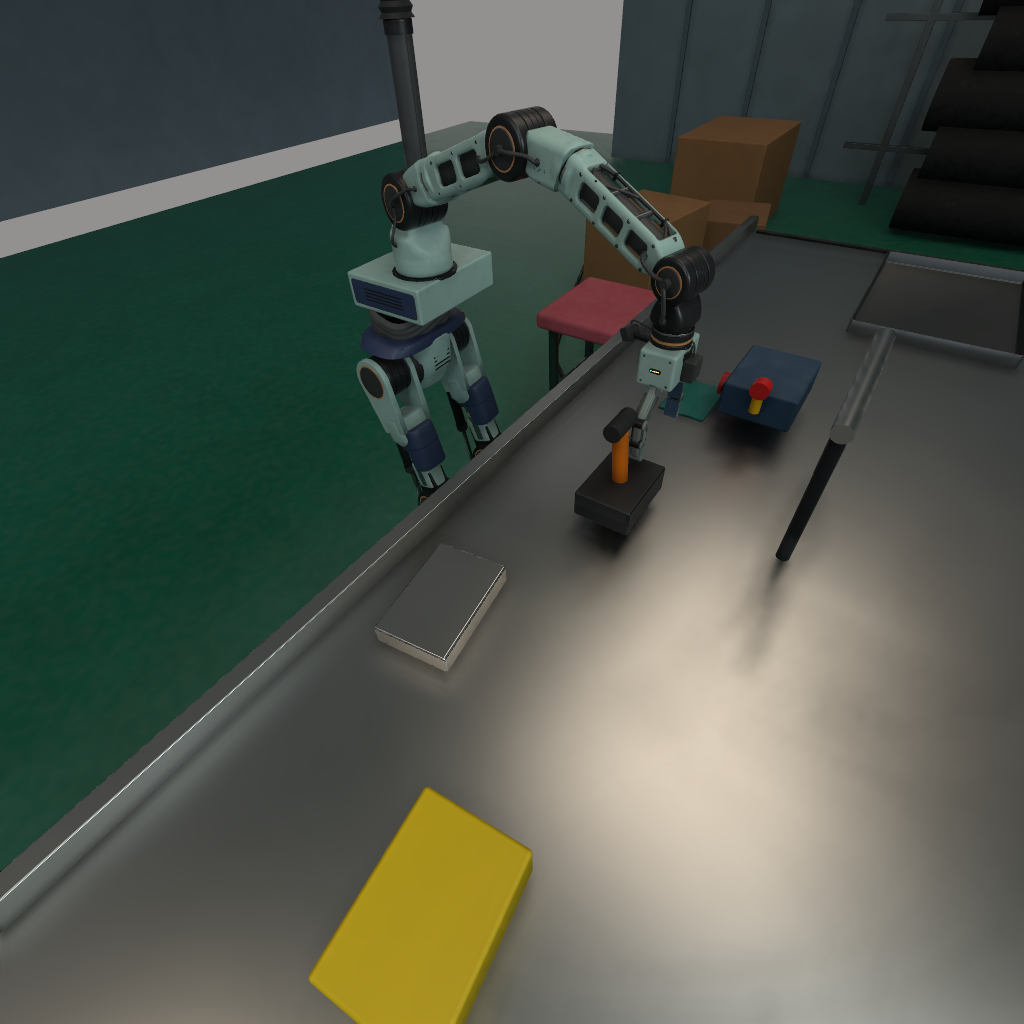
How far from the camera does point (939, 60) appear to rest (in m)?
4.41

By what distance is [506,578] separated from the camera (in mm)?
856

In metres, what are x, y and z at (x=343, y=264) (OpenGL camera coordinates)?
(-1.306, 1.919, -4.177)

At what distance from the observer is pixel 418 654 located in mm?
745

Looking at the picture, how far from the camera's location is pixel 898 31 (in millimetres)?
4461

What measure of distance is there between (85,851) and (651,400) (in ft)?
3.03

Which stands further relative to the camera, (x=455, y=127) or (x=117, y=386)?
(x=455, y=127)

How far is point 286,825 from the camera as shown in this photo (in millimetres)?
614

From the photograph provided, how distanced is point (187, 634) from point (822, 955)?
74.76 inches

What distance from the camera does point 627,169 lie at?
588.3 centimetres

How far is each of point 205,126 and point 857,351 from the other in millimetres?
8049

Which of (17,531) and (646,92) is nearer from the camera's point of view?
(17,531)

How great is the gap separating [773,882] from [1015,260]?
503.7 centimetres

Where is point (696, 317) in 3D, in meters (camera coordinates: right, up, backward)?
(0.271, 0.285, -0.790)

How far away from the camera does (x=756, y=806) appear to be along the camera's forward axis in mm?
610

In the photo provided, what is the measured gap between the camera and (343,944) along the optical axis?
1.576 ft

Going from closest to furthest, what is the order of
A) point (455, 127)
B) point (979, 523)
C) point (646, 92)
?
point (979, 523)
point (646, 92)
point (455, 127)

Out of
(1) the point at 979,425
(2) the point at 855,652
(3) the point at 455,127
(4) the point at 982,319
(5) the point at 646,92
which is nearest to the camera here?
(2) the point at 855,652

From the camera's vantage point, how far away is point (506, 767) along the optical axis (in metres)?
0.65

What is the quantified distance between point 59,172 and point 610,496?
298.09 inches

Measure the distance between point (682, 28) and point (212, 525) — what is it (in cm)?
635.5

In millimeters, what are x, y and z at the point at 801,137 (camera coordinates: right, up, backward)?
(2806, 3630, -5222)
